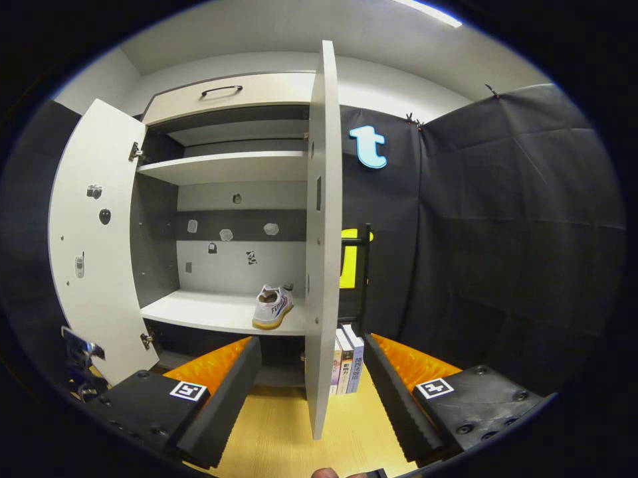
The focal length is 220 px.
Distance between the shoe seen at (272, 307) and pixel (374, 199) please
Around 83.9 centimeters, point to point.

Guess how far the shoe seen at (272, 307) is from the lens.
The depth is 46.5 centimeters.

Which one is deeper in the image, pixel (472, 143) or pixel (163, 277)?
I think pixel (472, 143).

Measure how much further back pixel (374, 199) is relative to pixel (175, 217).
Roughly 41.9 centimeters farther from the camera.

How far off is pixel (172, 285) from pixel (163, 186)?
39.8 centimeters

